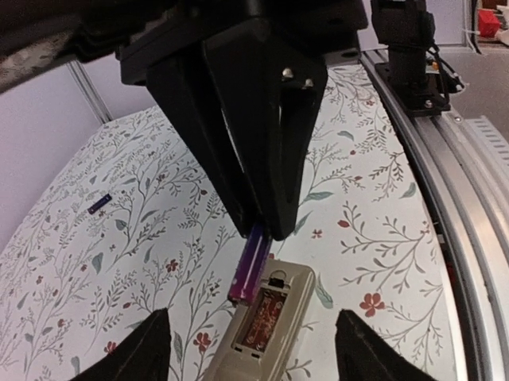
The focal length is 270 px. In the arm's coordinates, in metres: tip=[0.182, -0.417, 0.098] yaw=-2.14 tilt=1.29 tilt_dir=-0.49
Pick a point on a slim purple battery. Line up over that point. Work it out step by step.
Slim purple battery: pixel (244, 286)
Spot straight below the gripper: (289, 360)
Error right in the picture ~ 0.000 m
Error up in the picture ~ 0.011 m
Picture right, in the arm's axes = (cos(yaw), sin(yaw)) = (cos(-2.14), sin(-2.14)) = (-0.539, -0.842)
Picture up, in the arm's axes = (-sin(yaw), cos(yaw)) = (0.842, -0.539)
Move = error right * picture right + error up * picture up = 0.000 * (-0.539, -0.842) + 0.011 * (0.842, -0.539) = (0.009, -0.006) m
Goal = tip + move = (0.182, -0.417) + (0.009, -0.006) = (0.191, -0.423) m
Length of the move = sqrt(0.009**2 + (-0.006)**2) = 0.011 m
Lined up before the move (within 0.02 m)? 0.011 < 0.02, so yes
